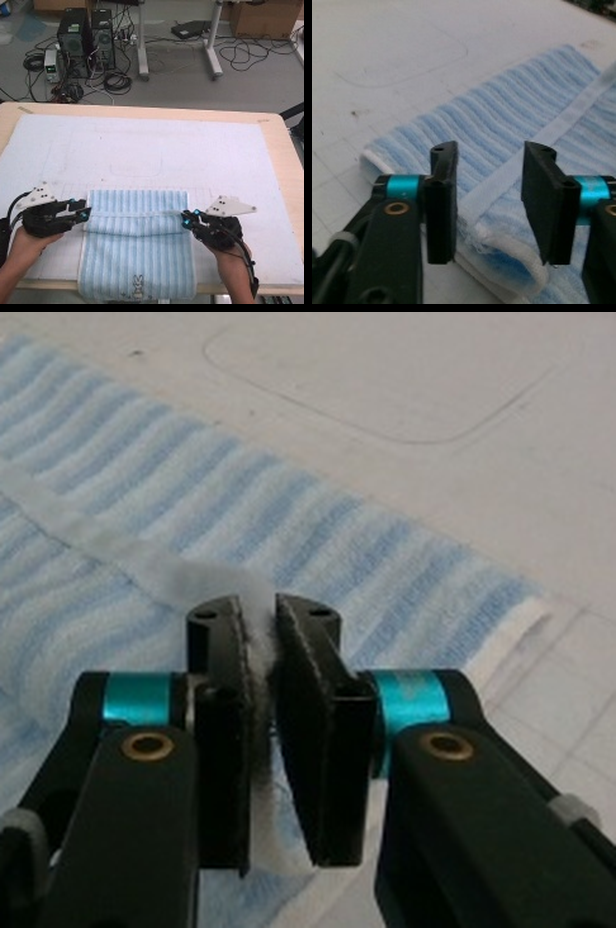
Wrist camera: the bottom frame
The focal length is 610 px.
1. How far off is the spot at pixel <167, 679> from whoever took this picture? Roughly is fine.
8cm
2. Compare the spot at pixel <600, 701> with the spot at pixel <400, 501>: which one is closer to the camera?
the spot at pixel <600, 701>
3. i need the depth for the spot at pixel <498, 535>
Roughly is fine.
22cm
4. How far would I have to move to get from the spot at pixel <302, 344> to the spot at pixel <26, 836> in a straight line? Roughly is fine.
29cm
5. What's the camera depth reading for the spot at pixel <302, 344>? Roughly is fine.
30cm
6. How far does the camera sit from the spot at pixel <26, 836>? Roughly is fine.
6cm
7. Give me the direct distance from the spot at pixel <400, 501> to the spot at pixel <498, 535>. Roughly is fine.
3cm
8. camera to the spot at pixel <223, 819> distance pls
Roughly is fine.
8cm
